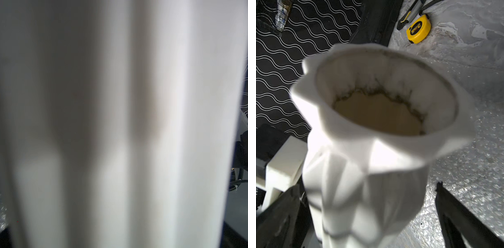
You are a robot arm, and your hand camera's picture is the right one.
The lateral correction needed for the yellow tape measure at 419,28 is to the right.
The along-axis distance from the fingertips to the yellow tape measure at 419,28 works out to 0.354 m.
The vertical component of the yellow tape measure at 419,28's offset from the gripper axis, in the wrist image, is 0.096 m up.
